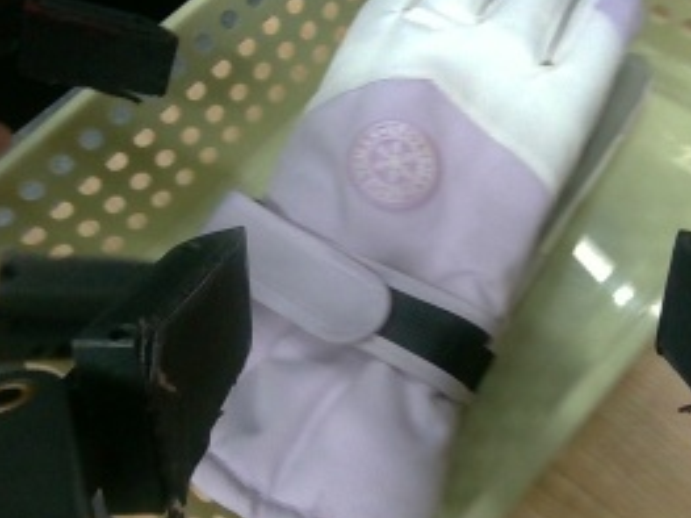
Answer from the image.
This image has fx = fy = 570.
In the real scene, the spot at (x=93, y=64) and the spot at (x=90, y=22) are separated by 0.013 m, point to point.
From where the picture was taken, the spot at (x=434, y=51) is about 0.191 m away.
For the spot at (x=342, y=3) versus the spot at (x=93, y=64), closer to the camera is the spot at (x=93, y=64).
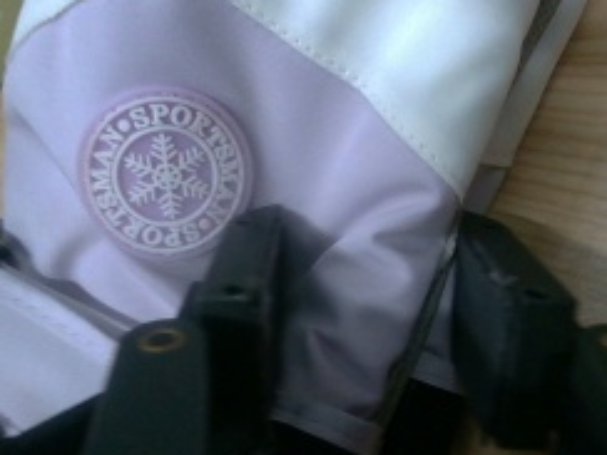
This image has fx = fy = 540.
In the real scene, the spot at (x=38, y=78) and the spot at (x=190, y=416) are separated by 0.072 m, point to point.
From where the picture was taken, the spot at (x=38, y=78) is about 0.098 m away.
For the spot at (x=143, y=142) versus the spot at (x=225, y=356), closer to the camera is the spot at (x=225, y=356).
